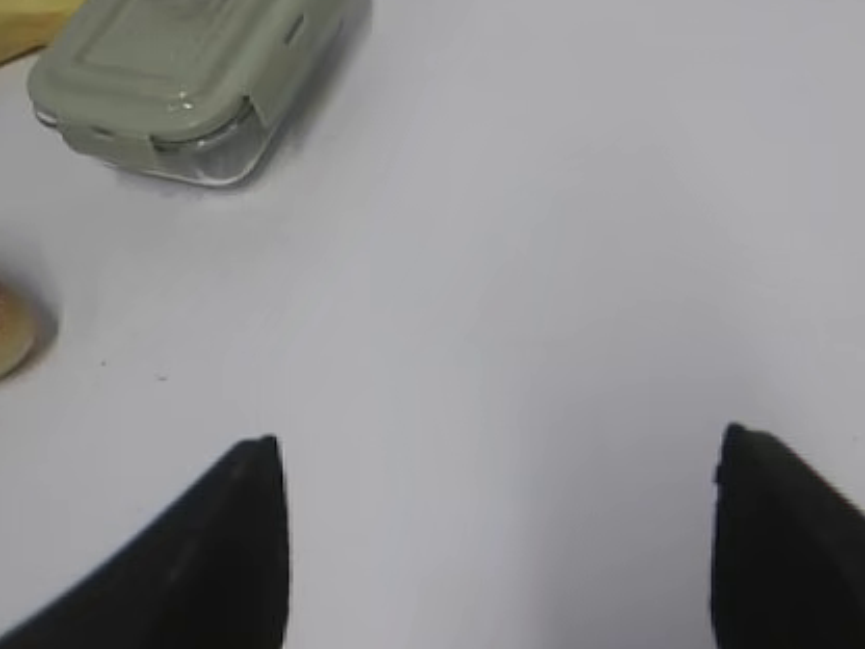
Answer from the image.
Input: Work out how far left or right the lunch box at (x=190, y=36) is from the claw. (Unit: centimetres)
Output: left 12.2 cm
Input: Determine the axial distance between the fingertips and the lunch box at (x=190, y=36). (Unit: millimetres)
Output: 339 mm
